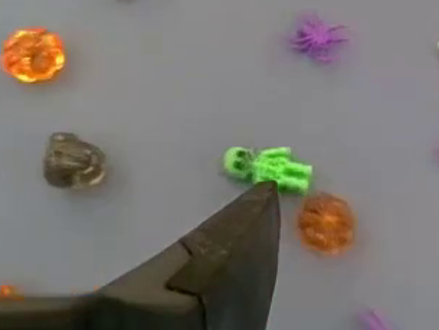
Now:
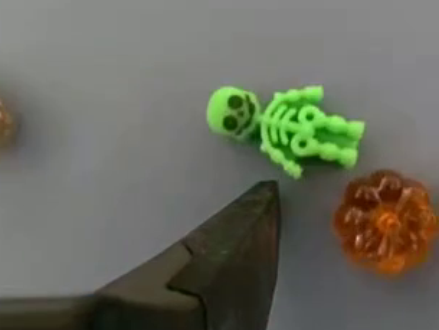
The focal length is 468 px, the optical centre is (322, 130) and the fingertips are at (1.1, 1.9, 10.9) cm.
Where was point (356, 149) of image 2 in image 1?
[307, 181]
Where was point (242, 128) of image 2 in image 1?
[245, 169]
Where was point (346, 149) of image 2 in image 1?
[302, 181]
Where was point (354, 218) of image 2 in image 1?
[309, 221]
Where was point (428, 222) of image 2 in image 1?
[352, 223]
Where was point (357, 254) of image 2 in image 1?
[312, 244]
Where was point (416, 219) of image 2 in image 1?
[345, 222]
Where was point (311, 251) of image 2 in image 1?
[284, 245]
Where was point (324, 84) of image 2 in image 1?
[290, 146]
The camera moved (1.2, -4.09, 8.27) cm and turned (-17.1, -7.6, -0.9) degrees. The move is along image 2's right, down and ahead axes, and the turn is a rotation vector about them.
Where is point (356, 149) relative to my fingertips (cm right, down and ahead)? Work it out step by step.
Match in image 1: (307, 181)
Lens distortion: small
Corrected for the turn = (307, 181) rotated by (17.1, 7.6, 0.9) degrees = (370, 40)
Shift in y = 40 - 149 = -109 px
Pixels from centre = 40 - 130 = -90 px
Depth = (focal length * move down - pixels from centre * move ahead) / shift = (468 * (-4.09) - (-90) * 8.27) / (-109) = (-1914.12 - (-744.3)) / (-109) = -1169.82 / (-109) = 10.7 cm
Right of the camera = (x - centre x) * depth / focal length = (356 - 322) * 10.7 / 468 = 0.8 cm
Down from the camera = (y - centre y) * depth / focal length = (149 - 130) * 10.7 / 468 = 0.4 cm
From the fingertips = (right, down, depth) - fingertips = (0.8, 0.4, 10.7) - (1.1, 1.9, 10.9) = (-0.3, -1.5, -0.2) cm
Between the fingers? maybe
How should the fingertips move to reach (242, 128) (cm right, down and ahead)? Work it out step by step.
Match in image 1: (245, 169)
Lens distortion: small
Corrected for the turn = (245, 169) rotated by (17.1, 7.6, 0.9) degrees = (308, 27)
Shift in y = 27 - 128 = -101 px
Pixels from centre = 27 - 130 = -103 px
Depth = (focal length * move down - pixels from centre * move ahead) / shift = (468 * (-4.09) - (-103) * 8.27) / (-101) = (-1914.12 - (-851.81)) / (-101) = -1062.31 / (-101) = 10.5 cm
Right of the camera = (x - centre x) * depth / focal length = (242 - 322) * 10.5 / 468 = -1.8 cm
Down from the camera = (y - centre y) * depth / focal length = (128 - 130) * 10.5 / 468 = 0.0 cm
From the fingertips = (right, down, depth) - fingertips = (-1.8, 0.0, 10.5) - (1.1, 1.9, 10.9) = (-2.9, -1.9, -0.4) cm
Between the fingers? no
